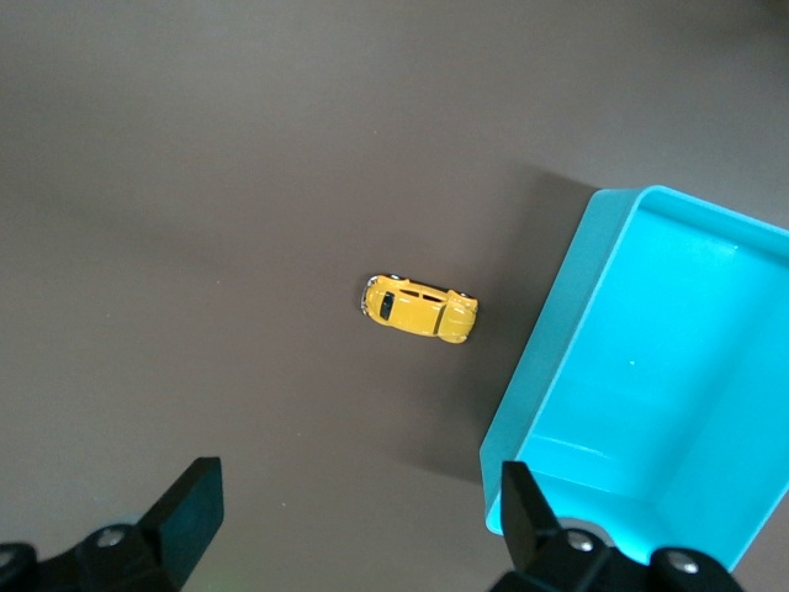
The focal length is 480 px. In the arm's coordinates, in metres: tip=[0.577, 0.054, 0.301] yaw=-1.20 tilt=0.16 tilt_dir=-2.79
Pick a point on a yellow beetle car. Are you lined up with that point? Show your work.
Yellow beetle car: pixel (398, 302)
Going straight down, the gripper lands at: (383, 277)
Offset right in the image ≈ 0.014 m
Offset up in the image ≈ -0.020 m
Image right, in the arm's axes = (cos(yaw), sin(yaw)) = (cos(-1.20), sin(-1.20)) = (0.362, -0.932)
Image up, in the arm's axes = (-sin(yaw), cos(yaw)) = (0.932, 0.362)
Move = offset right · image right + offset up · image up = 0.014 · (0.362, -0.932) + (-0.020) · (0.932, 0.362) = (-0.014, -0.020) m
Goal = tip + move = (0.577, 0.054) + (-0.014, -0.020) = (0.563, 0.034) m
Distance to move = √((-0.014)² + (-0.020)²) = 0.024 m
Lined up (within 0.02 m)? 0.024 ≥ 0.02, so no
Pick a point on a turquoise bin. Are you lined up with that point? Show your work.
Turquoise bin: pixel (645, 406)
Going straight down, the gripper lands at: (383, 277)
Offset right in the image ≈ 0.270 m
Offset up in the image ≈ -0.144 m
Image right, in the arm's axes = (cos(yaw), sin(yaw)) = (cos(-1.20), sin(-1.20)) = (0.362, -0.932)
Image up, in the arm's axes = (-sin(yaw), cos(yaw)) = (0.932, 0.362)
Move = offset right · image right + offset up · image up = 0.270 · (0.362, -0.932) + (-0.144) · (0.932, 0.362) = (-0.036, -0.304) m
Goal = tip + move = (0.577, 0.054) + (-0.036, -0.304) = (0.541, -0.250) m
Distance to move = √((-0.036)² + (-0.304)²) = 0.306 m
Lined up (within 0.02 m)? 0.306 ≥ 0.02, so no
